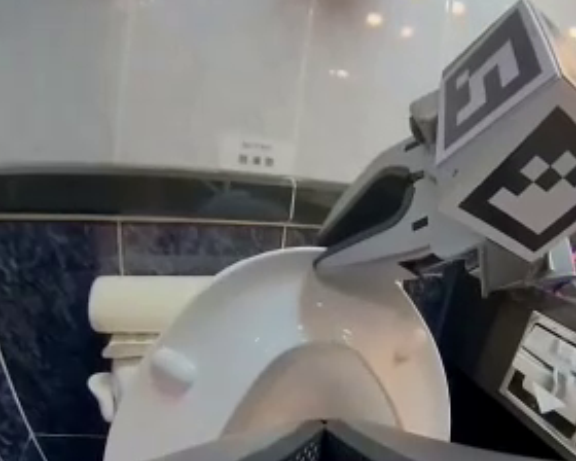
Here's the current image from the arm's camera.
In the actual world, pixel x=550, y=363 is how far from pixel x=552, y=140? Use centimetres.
46.1
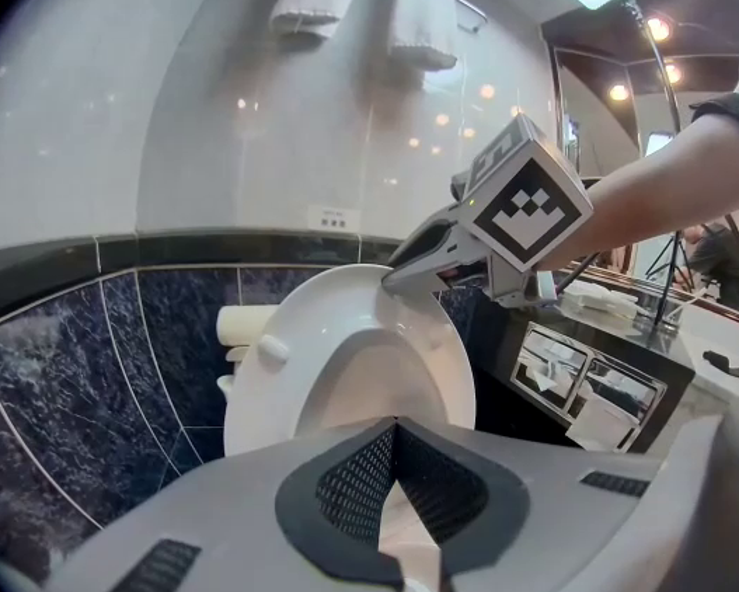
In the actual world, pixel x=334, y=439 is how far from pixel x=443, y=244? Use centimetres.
17.0
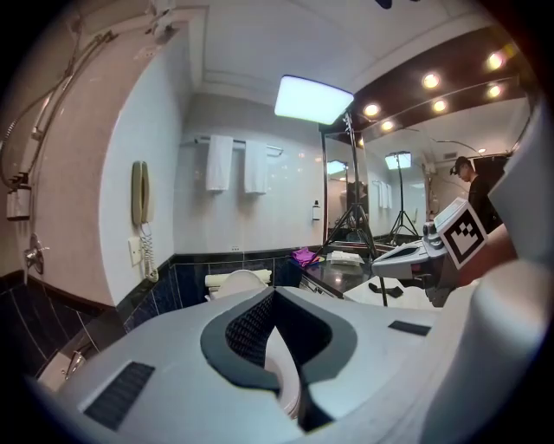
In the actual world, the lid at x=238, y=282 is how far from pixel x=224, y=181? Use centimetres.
58.4
